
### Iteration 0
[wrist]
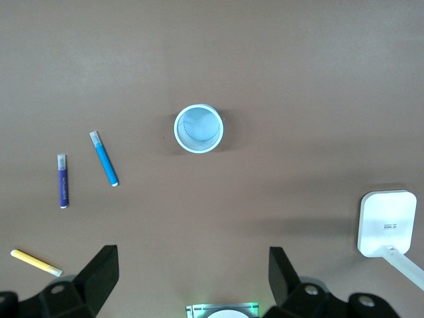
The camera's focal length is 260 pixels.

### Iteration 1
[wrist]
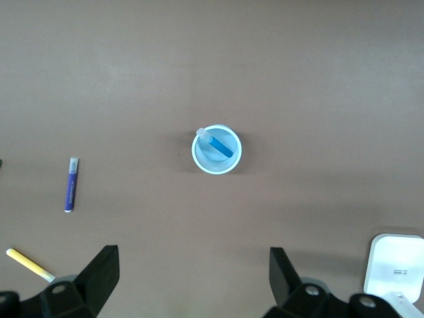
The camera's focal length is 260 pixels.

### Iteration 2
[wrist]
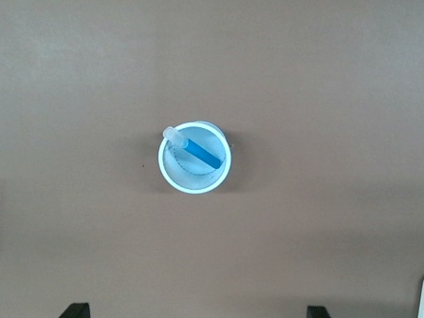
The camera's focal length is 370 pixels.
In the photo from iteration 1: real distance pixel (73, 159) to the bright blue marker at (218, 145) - 33.9cm
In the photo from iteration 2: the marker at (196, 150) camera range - 49.0cm
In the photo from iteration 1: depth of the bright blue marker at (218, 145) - 50.0cm
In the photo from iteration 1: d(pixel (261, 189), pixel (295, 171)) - 8.5cm
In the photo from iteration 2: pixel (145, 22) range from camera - 53.2cm
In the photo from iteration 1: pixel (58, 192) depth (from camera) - 60.1cm
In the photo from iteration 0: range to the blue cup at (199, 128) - 55.0cm
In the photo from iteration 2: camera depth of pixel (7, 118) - 56.2cm
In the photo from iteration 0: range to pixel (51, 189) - 60.9cm
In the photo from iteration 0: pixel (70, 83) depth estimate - 54.6cm
